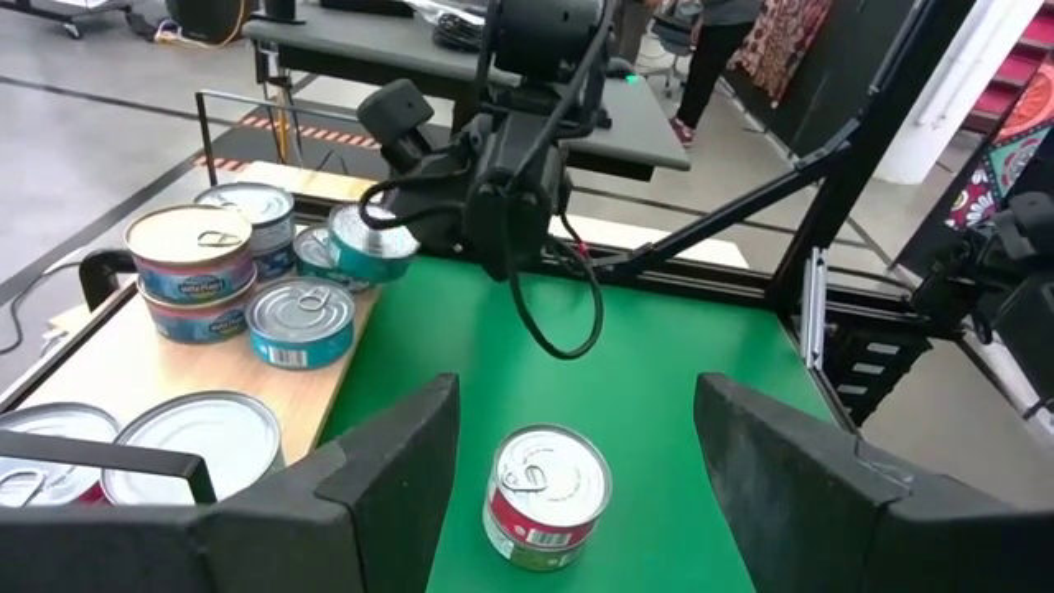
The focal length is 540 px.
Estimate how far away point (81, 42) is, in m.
3.256
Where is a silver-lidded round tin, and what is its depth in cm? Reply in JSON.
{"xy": [371, 254], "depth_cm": 48.6}
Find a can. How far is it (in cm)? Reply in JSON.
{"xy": [38, 483], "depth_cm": 29.3}
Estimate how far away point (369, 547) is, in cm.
6.2
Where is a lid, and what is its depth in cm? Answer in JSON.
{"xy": [302, 310], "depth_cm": 44.4}
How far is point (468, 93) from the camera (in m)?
0.897
